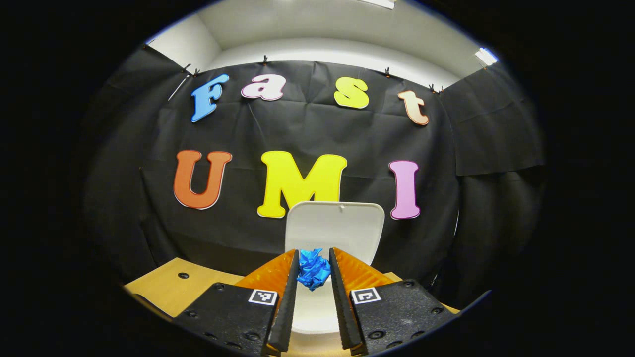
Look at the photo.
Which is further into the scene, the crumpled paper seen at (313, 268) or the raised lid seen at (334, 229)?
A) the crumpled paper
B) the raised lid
B) the raised lid
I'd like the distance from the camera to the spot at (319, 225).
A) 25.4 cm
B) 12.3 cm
A) 25.4 cm
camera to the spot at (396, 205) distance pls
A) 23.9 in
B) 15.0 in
A) 23.9 in
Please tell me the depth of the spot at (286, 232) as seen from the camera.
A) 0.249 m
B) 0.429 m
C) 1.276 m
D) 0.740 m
A) 0.249 m
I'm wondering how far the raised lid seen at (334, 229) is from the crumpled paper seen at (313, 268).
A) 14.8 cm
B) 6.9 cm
A) 14.8 cm
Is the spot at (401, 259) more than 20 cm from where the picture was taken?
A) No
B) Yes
B) Yes
